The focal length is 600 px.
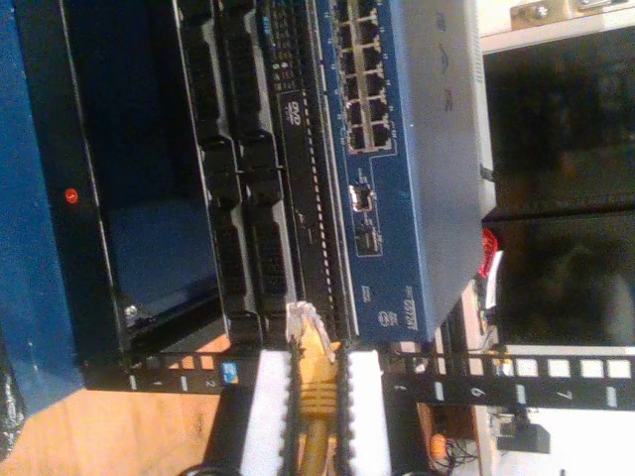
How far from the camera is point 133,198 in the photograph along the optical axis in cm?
48.2

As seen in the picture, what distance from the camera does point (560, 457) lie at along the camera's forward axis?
2481 mm

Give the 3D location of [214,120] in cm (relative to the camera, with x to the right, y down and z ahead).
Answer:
(-6.6, -7.0, 36.5)

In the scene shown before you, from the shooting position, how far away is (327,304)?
1.193ft

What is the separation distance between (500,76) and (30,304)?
2.372m

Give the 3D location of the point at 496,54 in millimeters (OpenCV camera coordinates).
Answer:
(696, -739, 2468)

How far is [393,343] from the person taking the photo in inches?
14.52

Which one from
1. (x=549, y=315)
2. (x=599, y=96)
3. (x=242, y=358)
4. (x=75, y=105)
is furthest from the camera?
(x=549, y=315)

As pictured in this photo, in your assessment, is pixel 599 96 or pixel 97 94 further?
pixel 599 96

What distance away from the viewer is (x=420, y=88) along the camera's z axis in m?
0.367

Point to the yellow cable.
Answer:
(317, 402)

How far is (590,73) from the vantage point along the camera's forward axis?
7.701 feet

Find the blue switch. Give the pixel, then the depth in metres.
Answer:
(407, 169), 0.342 metres

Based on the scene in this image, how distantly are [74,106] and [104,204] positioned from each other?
0.233ft

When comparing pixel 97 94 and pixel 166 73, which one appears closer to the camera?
pixel 97 94

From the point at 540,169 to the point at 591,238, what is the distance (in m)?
0.358

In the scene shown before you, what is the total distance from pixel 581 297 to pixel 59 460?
6.977ft

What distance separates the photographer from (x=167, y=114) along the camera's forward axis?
52.7 cm

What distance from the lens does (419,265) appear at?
349 millimetres
